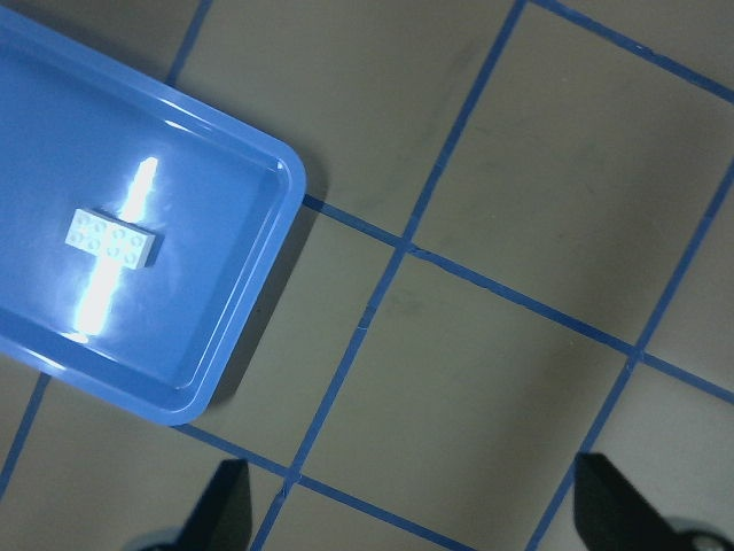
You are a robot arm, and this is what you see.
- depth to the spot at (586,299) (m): 0.483
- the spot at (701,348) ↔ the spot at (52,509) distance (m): 0.626
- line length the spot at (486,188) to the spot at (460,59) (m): 0.114
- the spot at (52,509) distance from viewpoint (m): 0.504
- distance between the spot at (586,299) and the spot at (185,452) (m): 0.396
